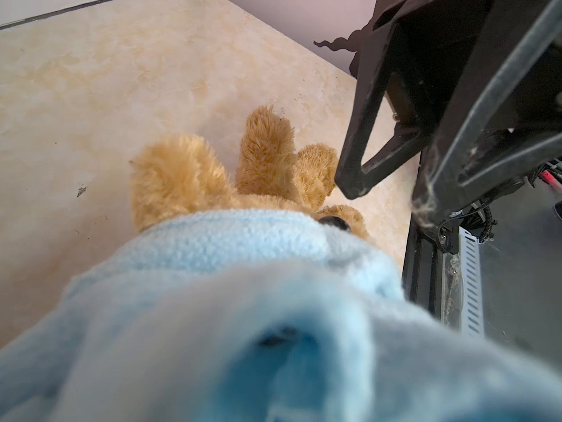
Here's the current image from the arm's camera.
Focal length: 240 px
- In this picture, how far from the camera is the spot at pixel (x=332, y=383)?
a: 2.8 cm
b: 5.0 cm
c: 1.5 cm
- b
- Is the spot at pixel (x=25, y=77) more than 16 cm from where the picture was taken?
a: No
b: Yes
- b
- What's the camera-distance offset of the spot at pixel (x=561, y=263) beyond the spot at pixel (x=529, y=31)?
a: 39.6 cm
b: 80.9 cm
c: 19.4 cm
- a
- How far do you reckon the spot at pixel (x=561, y=263) is from the spot at pixel (x=529, y=31)?
a: 37.8 cm
b: 63.7 cm
- b
- Quick sanity check: the spot at pixel (x=34, y=117) more than 50 cm out from the camera?
a: No
b: Yes
- a
- Could you estimate how far the spot at pixel (x=302, y=160) is from the camera?
a: 8.6 cm
b: 18.2 cm
- b
- I want to know how far the spot at pixel (x=339, y=172) is from the camera.
a: 77.6 cm
b: 40.4 cm
c: 21.0 cm
d: 11.0 cm
- d
